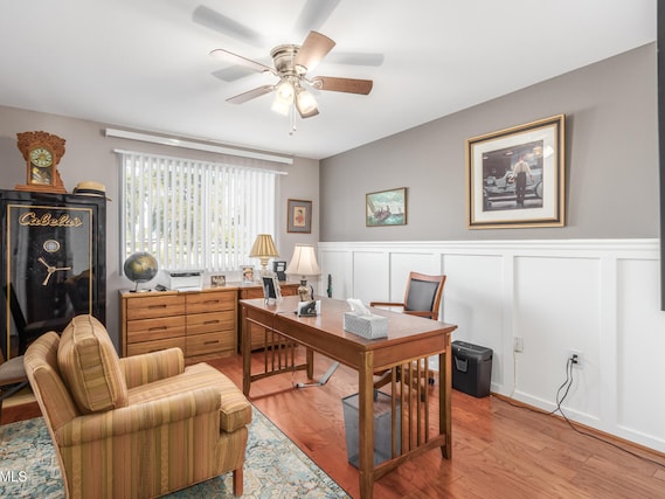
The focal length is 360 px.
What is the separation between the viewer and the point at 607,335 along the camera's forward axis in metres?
2.55

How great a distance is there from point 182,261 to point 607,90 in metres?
4.20

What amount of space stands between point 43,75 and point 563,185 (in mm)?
4029

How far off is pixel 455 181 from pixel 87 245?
3.47 meters

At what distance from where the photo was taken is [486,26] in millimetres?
2144

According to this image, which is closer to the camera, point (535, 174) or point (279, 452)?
point (279, 452)

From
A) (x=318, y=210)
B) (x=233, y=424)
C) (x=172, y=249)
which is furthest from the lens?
(x=318, y=210)

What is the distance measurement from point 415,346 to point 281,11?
199cm

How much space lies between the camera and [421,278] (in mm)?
3427

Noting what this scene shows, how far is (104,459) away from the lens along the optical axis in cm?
153

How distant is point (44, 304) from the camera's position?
2929mm

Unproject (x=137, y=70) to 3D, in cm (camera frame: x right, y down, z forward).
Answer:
(-145, -133, 260)

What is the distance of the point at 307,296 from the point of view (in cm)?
272

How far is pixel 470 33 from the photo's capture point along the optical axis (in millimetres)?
2211

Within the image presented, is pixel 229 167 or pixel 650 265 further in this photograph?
pixel 229 167

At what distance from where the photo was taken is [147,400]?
1897 mm

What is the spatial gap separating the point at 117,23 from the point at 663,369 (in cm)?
395

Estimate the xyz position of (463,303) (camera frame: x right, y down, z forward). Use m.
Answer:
(1.23, 0.51, 3.45)

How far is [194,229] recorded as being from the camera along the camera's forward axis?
4250 millimetres

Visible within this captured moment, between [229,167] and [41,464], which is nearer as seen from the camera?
[41,464]

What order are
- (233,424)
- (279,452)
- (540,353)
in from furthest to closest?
(540,353)
(279,452)
(233,424)

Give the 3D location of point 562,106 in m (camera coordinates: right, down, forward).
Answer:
(1.73, -1.07, 2.78)

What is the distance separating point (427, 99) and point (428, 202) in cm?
105
